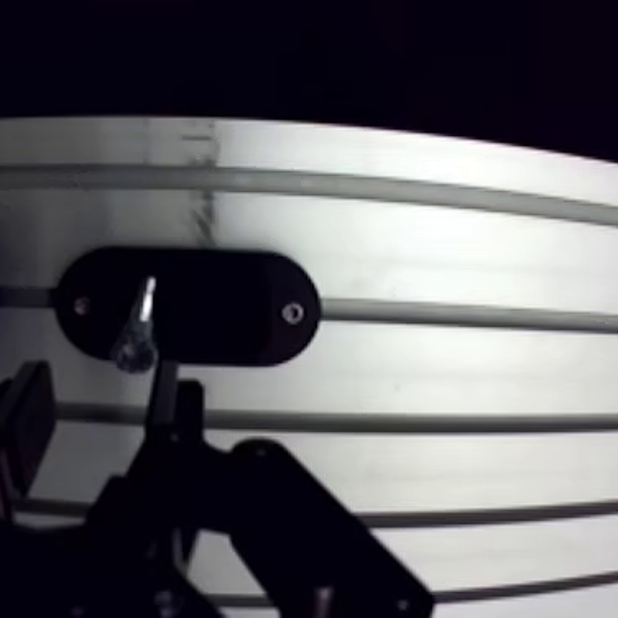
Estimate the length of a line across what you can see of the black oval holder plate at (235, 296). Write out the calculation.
Physical size ≈ 10.4 cm
Opposite edges: (54, 302), (319, 311)
Apparent size = sqrt((319 - 54)^2 + (311 - 302)^2) = 265 px
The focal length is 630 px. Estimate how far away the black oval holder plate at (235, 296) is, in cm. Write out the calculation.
Depth = focal length * physical size / apparent size = 630 * 10.4 / 265 = 24.7 cm
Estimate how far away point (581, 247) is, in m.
0.244
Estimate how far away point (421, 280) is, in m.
0.250
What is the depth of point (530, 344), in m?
0.256
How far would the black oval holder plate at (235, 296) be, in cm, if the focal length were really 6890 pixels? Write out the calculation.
Depth = focal length * physical size / apparent size = 6890 * 10.4 / 265 = 270.4 cm
